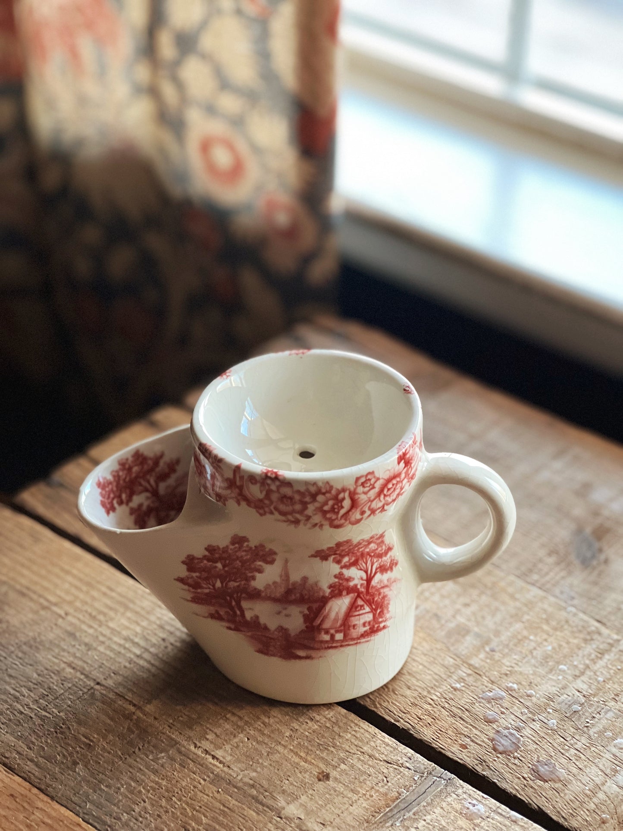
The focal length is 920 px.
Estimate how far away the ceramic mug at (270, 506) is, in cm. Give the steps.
Endpoints: (154, 437), (388, 682)
True size ~ 17.1 cm
Apparent size = sqrt((388 - 154)**2 + (682 - 437)**2) = 339 px
Depth = focal length * true size / apparent size = 920 * 17.1 / 339 = 46.4 cm
